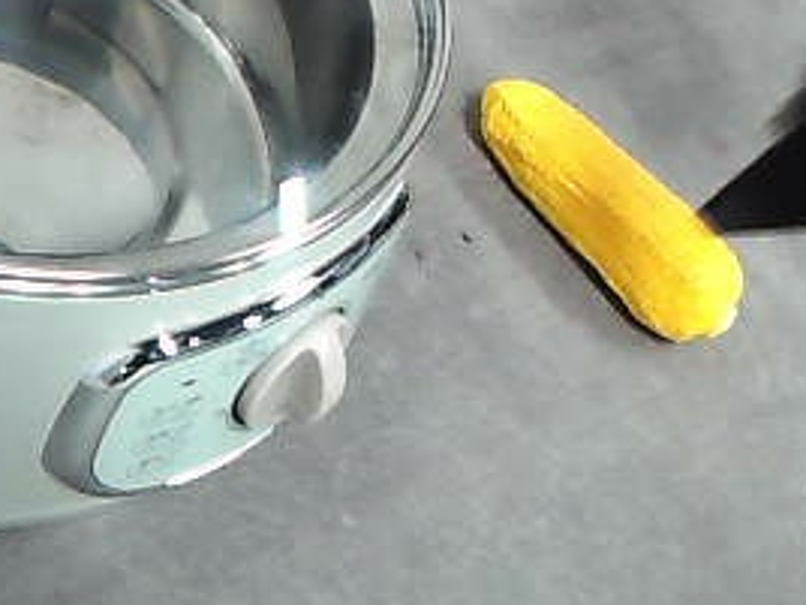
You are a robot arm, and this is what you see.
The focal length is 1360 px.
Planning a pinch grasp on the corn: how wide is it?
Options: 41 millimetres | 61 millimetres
41 millimetres
